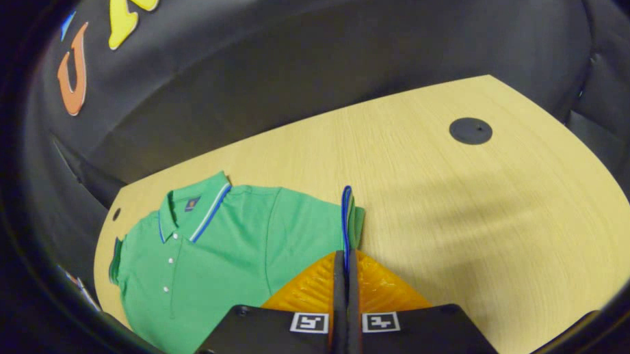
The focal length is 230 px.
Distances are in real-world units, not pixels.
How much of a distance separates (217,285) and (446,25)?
485mm

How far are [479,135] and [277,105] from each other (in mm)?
301

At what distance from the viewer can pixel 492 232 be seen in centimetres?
12.4

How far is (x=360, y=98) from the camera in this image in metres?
0.33

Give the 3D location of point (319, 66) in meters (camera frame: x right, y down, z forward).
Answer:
(0.001, -0.184, 0.287)

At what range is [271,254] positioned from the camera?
7.74 inches

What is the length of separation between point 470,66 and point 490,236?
331mm

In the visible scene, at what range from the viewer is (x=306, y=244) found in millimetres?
193

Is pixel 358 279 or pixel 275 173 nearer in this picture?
pixel 358 279

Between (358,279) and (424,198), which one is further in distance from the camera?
(424,198)

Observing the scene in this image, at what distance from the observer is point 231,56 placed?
0.27 m

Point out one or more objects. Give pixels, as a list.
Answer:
- sleeve [350,217]

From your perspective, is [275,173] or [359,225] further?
[275,173]

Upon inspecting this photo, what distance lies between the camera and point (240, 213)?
10.16 inches

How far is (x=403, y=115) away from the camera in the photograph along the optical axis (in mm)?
266

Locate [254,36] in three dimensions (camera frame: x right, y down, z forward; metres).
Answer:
(-0.096, -0.221, 0.243)

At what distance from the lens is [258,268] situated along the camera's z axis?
19.0 cm

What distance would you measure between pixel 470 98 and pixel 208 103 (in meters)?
0.42
